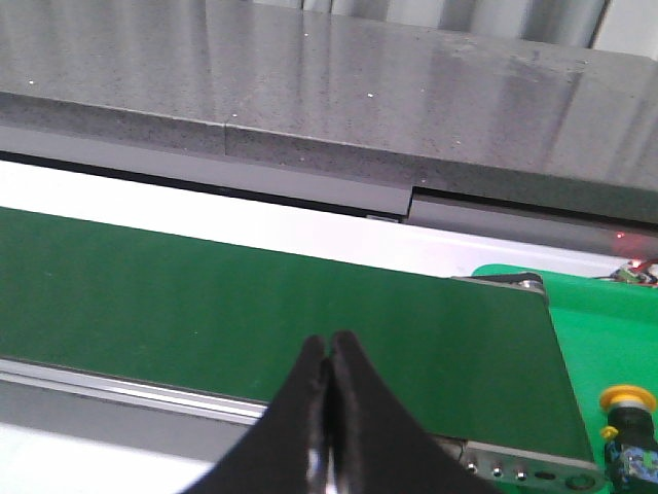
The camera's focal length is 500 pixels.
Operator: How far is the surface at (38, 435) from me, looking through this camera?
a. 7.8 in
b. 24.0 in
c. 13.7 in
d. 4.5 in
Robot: c
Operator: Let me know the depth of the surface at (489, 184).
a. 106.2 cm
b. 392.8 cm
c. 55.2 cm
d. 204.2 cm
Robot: c
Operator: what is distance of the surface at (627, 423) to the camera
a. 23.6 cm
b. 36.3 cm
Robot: b
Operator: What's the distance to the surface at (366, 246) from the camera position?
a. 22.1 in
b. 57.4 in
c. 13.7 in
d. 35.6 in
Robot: a
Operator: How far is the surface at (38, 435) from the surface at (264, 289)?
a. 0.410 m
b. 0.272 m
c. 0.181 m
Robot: c
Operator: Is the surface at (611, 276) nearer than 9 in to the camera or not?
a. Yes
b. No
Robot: b
